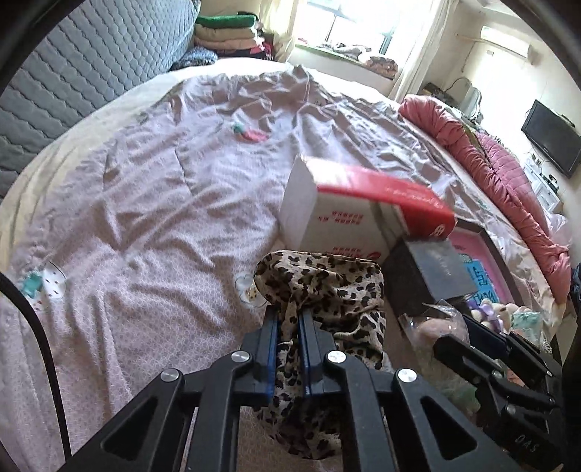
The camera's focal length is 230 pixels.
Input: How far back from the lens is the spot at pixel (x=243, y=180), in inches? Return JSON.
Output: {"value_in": 11}
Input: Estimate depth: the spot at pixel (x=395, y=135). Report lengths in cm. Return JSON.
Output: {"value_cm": 63}
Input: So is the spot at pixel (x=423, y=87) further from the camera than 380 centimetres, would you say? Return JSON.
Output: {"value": false}
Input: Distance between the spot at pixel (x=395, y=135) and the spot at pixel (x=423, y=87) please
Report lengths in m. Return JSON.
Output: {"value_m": 2.97}
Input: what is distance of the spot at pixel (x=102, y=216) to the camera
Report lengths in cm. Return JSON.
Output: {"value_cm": 17}
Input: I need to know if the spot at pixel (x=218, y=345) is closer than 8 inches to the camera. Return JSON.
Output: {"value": true}
